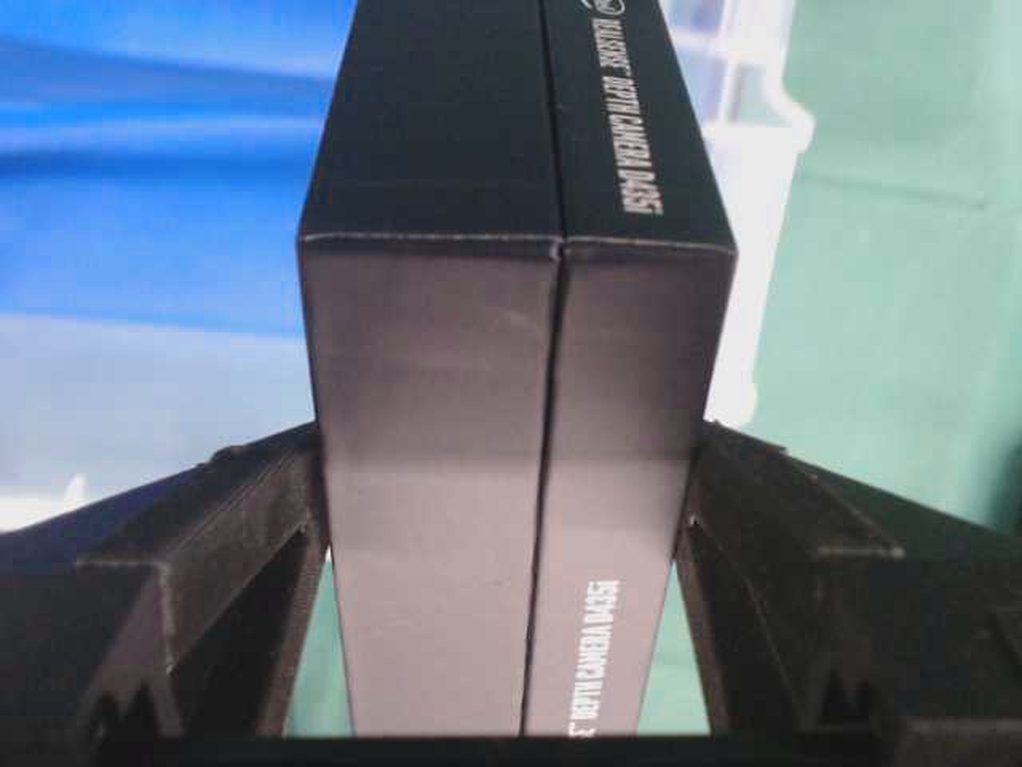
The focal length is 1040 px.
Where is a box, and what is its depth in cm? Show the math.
Position in the image: (431, 235)
Endpoints: (312, 368), (546, 368)
Apparent span = 546 − 312 = 234 px
Actual span ≈ 2.6 cm
Distance = focal length × actual span ÷ apparent span = 1040 × 2.6 ÷ 234 = 11.6 cm
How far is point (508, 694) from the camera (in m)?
0.157
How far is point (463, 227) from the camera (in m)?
0.107
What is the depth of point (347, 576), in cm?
14.2
